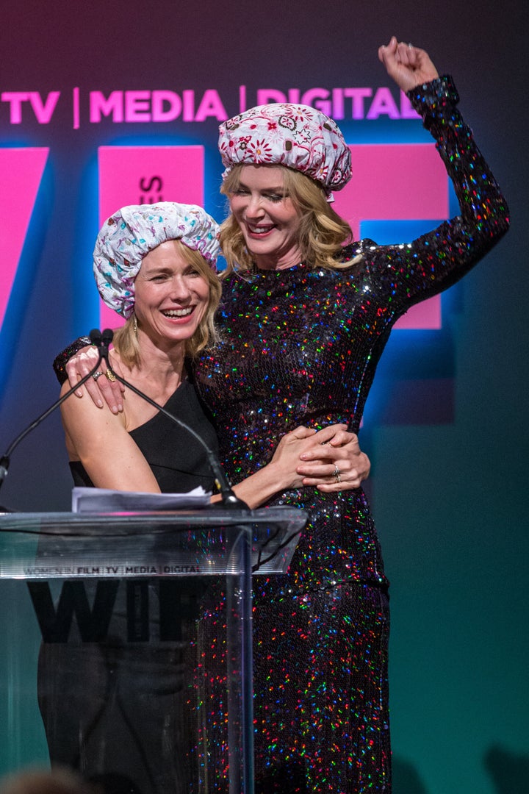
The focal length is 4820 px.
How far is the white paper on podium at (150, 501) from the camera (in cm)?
813.6
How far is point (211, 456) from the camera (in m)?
8.221
